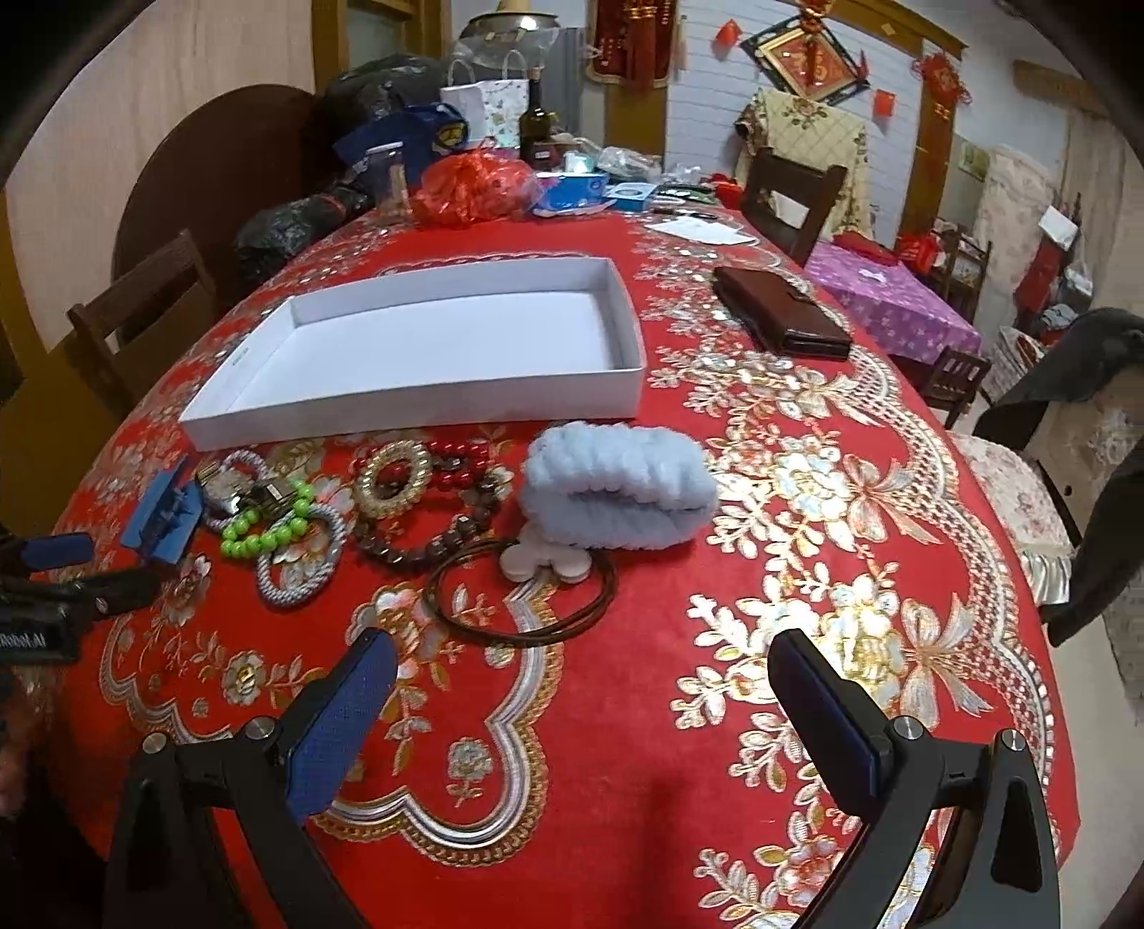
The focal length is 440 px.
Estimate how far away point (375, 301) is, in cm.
37.1
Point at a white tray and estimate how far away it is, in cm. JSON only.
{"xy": [526, 336], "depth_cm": 31.9}
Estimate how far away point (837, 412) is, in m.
0.265
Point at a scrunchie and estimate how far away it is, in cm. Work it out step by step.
Location: (621, 485)
Edge pixels: (524, 481), (716, 492)
Apparent span = sqrt((716 - 524)**2 + (492 - 481)**2) = 192 px
True span ~ 7.8 cm
Distance = focal length * true span / apparent span = 440 * 7.8 / 192 = 17.9 cm
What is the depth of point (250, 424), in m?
0.232
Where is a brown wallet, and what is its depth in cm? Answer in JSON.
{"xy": [780, 317], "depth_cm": 31.8}
